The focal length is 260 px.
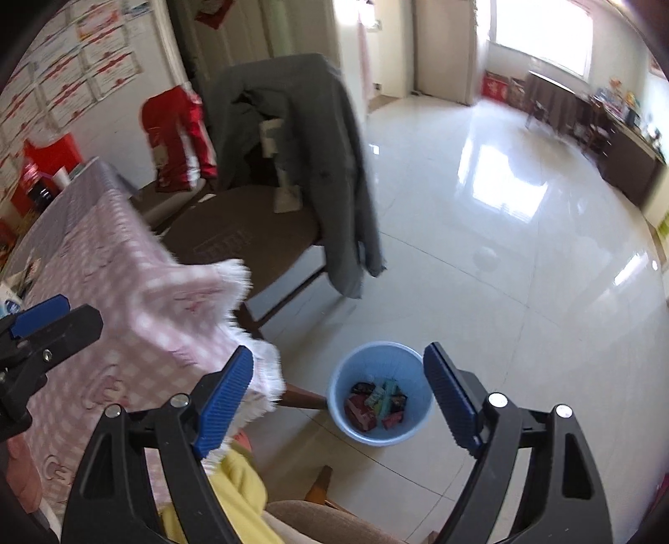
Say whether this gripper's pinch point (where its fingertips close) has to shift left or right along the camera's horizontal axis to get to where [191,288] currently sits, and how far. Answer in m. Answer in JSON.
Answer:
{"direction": "left", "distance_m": 0.133}

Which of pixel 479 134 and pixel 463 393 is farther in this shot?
pixel 479 134

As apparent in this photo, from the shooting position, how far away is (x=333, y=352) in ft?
2.79

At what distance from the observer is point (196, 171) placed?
2.665 feet

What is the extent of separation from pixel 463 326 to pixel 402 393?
1.119 ft

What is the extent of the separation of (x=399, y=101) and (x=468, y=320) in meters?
2.52

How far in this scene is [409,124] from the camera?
1837 millimetres

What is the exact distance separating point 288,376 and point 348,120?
760 mm

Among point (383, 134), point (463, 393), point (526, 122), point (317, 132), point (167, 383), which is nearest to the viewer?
point (463, 393)

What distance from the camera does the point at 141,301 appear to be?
0.534ft

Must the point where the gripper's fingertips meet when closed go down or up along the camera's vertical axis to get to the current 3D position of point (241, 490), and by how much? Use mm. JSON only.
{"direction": "down", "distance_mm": 288}

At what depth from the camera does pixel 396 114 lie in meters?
2.00

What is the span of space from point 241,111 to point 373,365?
78.5cm

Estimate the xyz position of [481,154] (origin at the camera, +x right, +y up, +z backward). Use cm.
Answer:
(108.0, 94.1, -153.1)

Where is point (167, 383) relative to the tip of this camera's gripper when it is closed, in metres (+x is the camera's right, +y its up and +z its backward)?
(-0.164, -0.063, -0.066)

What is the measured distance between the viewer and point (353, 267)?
2.279 ft

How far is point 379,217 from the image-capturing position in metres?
1.20

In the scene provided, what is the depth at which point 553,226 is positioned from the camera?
1085 millimetres

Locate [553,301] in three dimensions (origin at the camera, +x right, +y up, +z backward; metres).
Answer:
(0.967, -0.094, -0.840)

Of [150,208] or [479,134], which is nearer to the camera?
[150,208]

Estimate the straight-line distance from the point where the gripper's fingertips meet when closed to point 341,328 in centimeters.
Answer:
78.0

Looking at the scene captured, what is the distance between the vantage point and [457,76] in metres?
1.98

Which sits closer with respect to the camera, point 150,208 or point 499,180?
point 150,208

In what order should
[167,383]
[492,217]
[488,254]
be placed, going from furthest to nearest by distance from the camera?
[492,217]
[488,254]
[167,383]

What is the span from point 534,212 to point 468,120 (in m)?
1.40

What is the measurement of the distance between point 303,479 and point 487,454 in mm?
814

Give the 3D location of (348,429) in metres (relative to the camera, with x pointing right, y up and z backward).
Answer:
(0.026, -0.325, -0.492)
